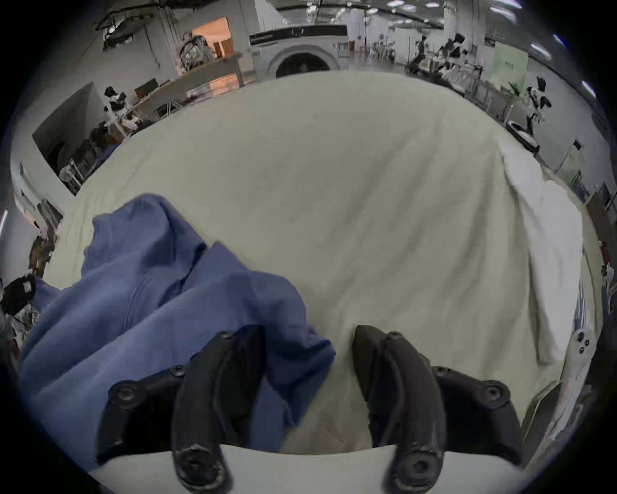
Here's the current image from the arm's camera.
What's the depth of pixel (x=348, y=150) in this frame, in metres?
0.179 metres.
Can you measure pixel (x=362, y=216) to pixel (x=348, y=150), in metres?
0.092 metres.
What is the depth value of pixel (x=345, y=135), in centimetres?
19.3 centimetres.
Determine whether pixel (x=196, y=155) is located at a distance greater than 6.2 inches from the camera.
Yes.
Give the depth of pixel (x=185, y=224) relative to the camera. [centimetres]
15.1 centimetres.
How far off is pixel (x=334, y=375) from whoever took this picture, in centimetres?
9.1 centimetres.
